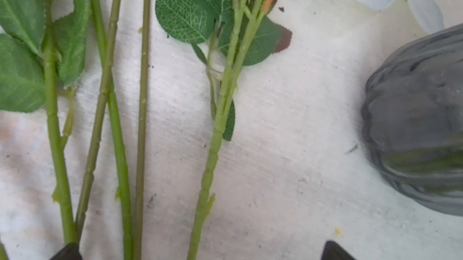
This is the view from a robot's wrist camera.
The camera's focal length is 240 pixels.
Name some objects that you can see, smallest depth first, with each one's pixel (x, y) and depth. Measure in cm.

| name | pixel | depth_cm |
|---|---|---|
| green artificial flower stem | [70, 92] | 13.0 |
| green artificial flower stem | [214, 84] | 14.3 |

